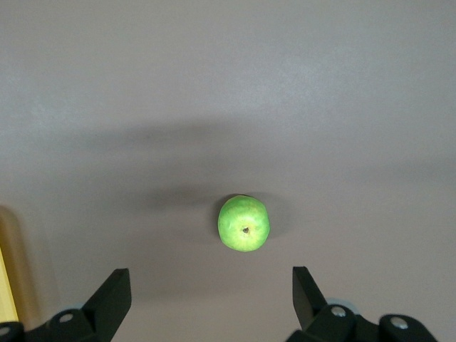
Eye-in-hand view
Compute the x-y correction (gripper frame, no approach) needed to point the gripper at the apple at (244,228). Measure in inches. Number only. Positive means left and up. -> -1.3, -1.7
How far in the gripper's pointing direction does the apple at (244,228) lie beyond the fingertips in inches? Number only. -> 8.3
